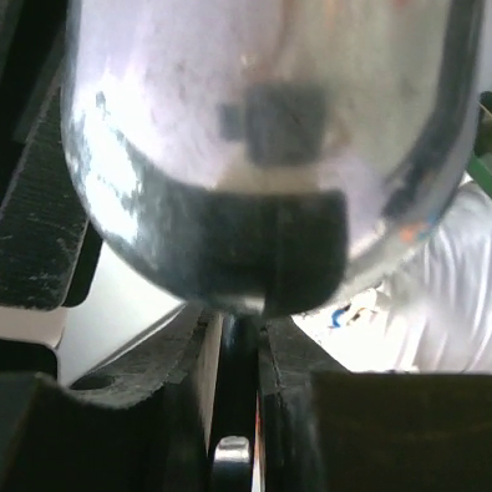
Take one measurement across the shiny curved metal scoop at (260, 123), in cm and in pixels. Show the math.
Physical size: about 6.2 cm
Edges: (64, 123), (475, 123)
Size in pixels = 475 - 64 = 411 px
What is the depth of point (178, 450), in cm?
7.6
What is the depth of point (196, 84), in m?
0.062
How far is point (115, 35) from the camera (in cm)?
6.4
